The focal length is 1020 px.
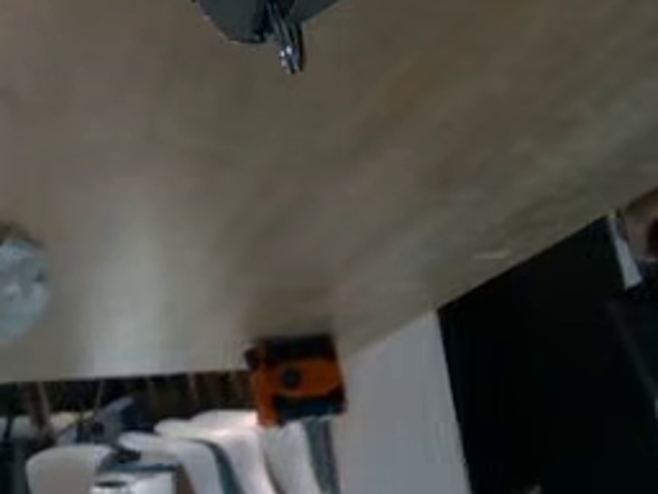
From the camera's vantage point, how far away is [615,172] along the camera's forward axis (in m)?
0.660

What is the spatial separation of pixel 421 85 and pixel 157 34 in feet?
0.472

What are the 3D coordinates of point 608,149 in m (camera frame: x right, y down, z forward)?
(0.155, -0.057, 0.609)

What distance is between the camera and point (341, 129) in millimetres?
512

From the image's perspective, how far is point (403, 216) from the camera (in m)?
0.676

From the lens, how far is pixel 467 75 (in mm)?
474

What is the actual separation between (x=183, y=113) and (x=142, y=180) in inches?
3.30

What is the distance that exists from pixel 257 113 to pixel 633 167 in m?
0.279

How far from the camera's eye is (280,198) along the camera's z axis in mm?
600

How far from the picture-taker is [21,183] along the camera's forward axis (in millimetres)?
506

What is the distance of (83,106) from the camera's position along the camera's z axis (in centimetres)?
43.1

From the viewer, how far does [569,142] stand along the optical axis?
58.9 centimetres

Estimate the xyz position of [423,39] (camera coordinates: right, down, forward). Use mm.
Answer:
(38, -87, 430)

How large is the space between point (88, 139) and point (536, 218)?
14.81 inches

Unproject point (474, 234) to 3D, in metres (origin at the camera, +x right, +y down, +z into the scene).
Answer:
(0.101, -0.011, 0.758)

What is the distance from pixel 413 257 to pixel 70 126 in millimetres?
399

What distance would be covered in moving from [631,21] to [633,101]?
9.9 centimetres

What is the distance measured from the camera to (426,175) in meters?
0.606
